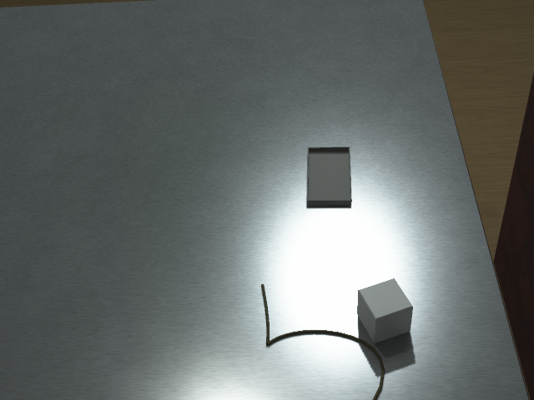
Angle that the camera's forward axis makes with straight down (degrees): 46
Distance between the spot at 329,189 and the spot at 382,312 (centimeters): 29.7
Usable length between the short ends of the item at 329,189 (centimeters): 12.5
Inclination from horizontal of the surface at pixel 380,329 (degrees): 90
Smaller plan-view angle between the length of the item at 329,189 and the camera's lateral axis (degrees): 87
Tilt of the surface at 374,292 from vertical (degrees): 90
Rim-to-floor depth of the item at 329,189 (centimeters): 0.9
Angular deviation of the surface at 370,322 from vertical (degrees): 0
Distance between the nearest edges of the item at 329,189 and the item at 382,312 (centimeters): 19.9
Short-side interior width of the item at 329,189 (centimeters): 6.7
